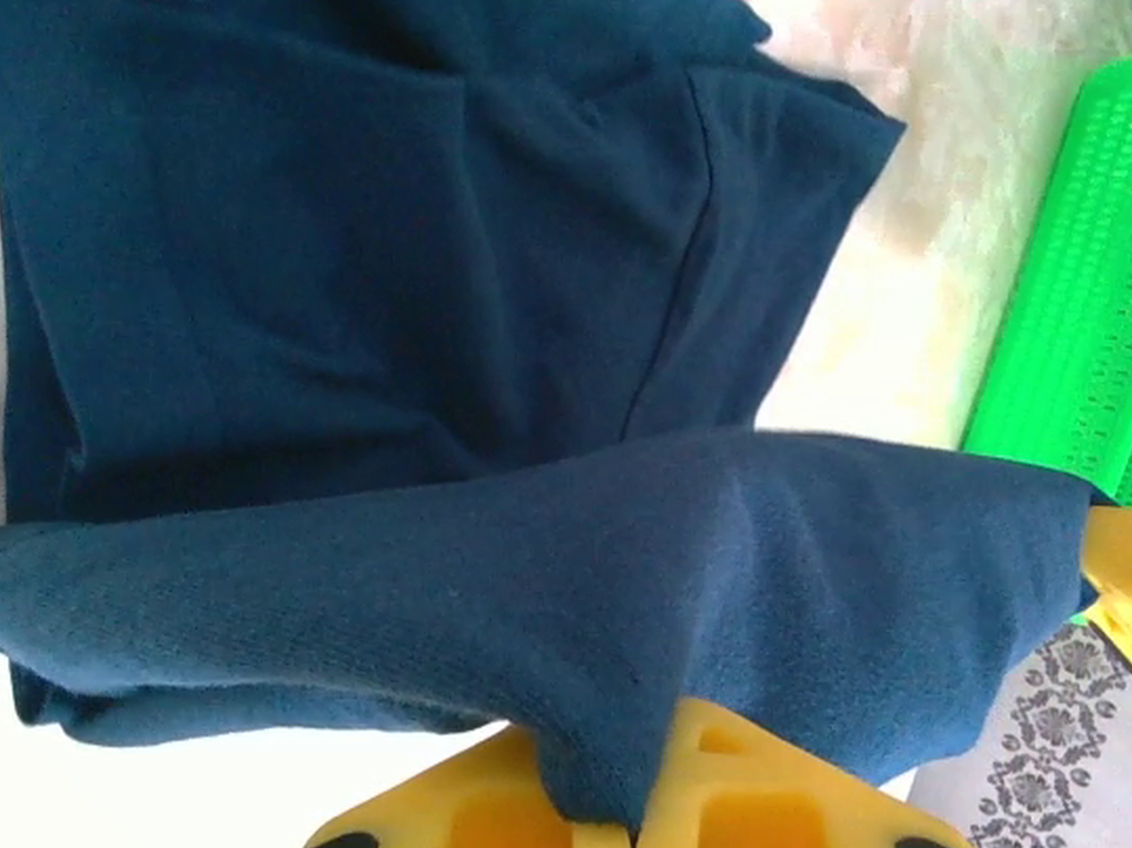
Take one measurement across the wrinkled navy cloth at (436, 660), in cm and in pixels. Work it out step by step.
Physical size ≈ 24.0 cm
Edge pixels: (23, 717), (1078, 573)
Apparent size = √((1078 − 23)² + (717 − 573)²) = 1065 px
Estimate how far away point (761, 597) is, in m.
0.132
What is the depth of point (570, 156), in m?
0.227
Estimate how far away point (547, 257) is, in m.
0.233
